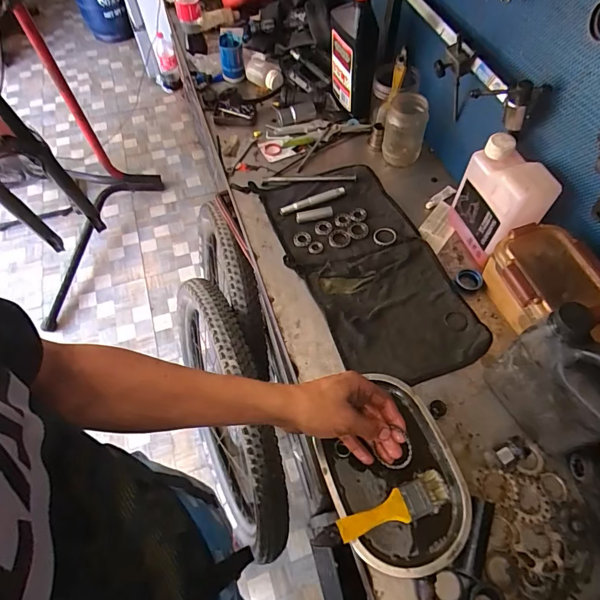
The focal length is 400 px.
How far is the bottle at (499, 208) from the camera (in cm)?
62.3
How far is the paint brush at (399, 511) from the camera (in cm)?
46.2
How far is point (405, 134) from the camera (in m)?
0.741
